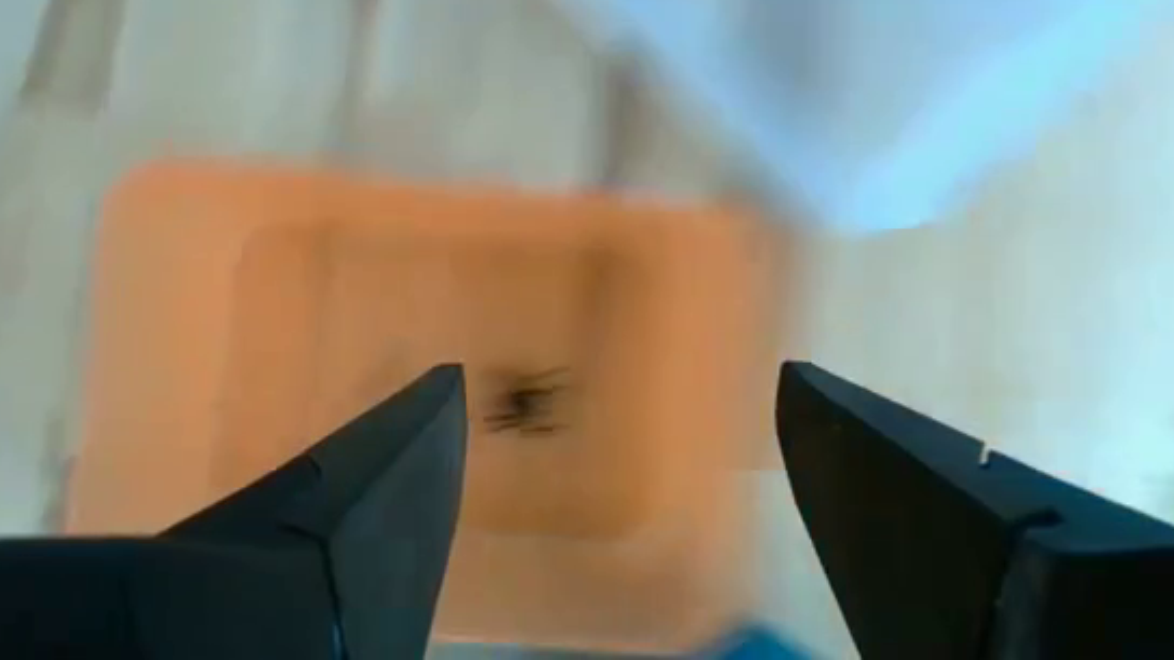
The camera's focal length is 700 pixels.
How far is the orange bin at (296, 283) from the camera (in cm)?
26.5
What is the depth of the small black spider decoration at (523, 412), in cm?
26.8
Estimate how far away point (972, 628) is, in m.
0.063
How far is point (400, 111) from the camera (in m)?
0.273
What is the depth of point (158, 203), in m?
0.264
